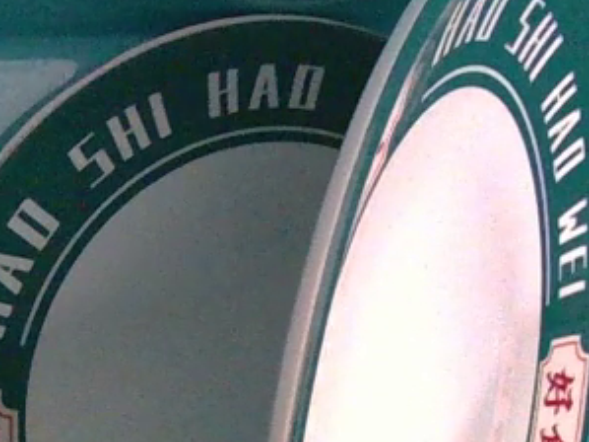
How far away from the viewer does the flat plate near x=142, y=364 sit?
17.5 centimetres.
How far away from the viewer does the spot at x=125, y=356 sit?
17.3 centimetres.
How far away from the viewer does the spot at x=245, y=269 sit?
18.6 centimetres.
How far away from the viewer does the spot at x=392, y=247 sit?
14.5 centimetres.
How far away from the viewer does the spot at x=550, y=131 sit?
18.0 centimetres.
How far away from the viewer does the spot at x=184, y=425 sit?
18.1 centimetres.
